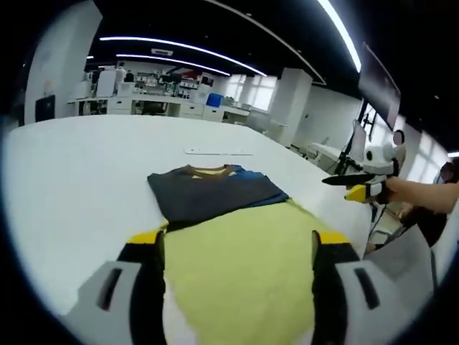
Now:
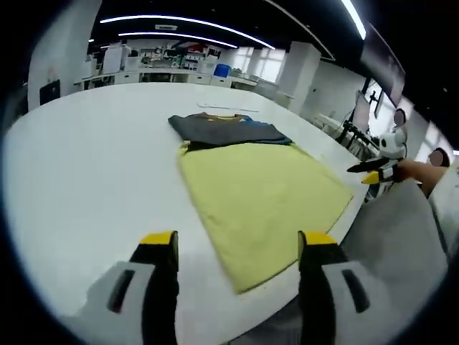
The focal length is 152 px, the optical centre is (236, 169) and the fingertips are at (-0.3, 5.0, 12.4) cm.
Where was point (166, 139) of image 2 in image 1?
[143, 204]
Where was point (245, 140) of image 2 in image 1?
[234, 207]
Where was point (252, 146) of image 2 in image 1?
[242, 212]
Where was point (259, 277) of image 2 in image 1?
out of view
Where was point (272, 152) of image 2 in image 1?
[265, 218]
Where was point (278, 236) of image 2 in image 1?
[271, 329]
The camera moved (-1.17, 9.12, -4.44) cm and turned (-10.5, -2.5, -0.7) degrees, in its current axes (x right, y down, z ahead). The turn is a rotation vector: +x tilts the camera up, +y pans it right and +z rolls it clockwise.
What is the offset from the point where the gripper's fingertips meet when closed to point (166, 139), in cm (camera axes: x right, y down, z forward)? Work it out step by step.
Match in image 1: (143, 204)
Lens distortion: too large to triangulate
Depth by eye ~ 29.2 cm
Right of the camera ~ -14.7 cm
Down from the camera ~ -6.3 cm
From the fingertips = (right, down, depth) - fingertips = (-14.7, -6.3, 29.2) - (-0.3, 5.0, 12.4) = (-14.4, -11.3, 16.8) cm
Is that point where the fingertips would close? no
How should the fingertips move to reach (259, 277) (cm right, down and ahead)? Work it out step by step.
Match in image 1: out of view, so can't triangulate
Depth by eye ~ 13.0 cm
Right of the camera ~ 2.5 cm
Down from the camera ~ 11.6 cm
From the fingertips = (right, down, depth) - fingertips = (2.5, 11.6, 13.0) - (-0.3, 5.0, 12.4) = (2.8, 6.6, 0.6) cm
Is that point where the fingertips would close? no
